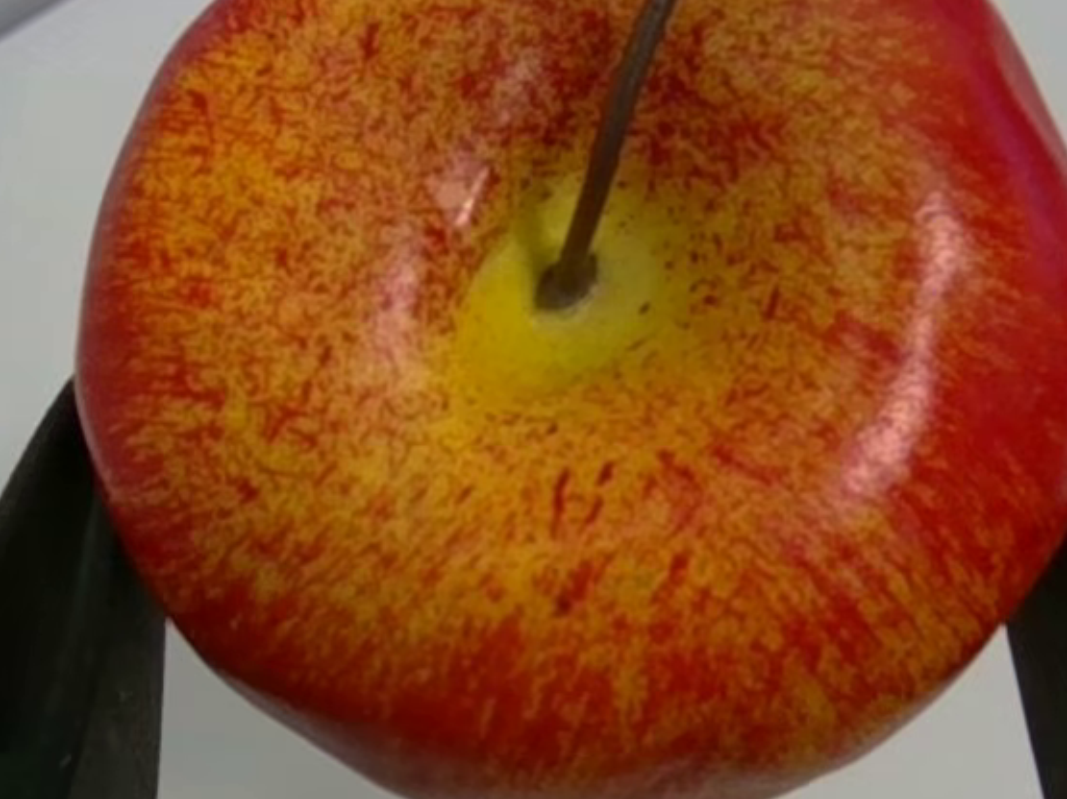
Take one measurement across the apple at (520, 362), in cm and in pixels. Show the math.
True span ≈ 6.6 cm
Edge pixels: (126, 548), (1046, 116)
Span in pixels = √((1046 - 126)² + (548 - 116)²) = 1016 px
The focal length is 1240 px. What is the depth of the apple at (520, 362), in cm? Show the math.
Depth = focal length · true span / span in pixels = 1240 · 6.6 / 1016 = 8.1 cm
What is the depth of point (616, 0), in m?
0.083
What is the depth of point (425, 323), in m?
0.079
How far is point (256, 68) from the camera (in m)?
0.084
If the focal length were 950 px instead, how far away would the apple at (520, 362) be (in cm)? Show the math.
Depth = focal length · true span / span in pixels = 950 · 6.6 / 1016 = 6.2 cm
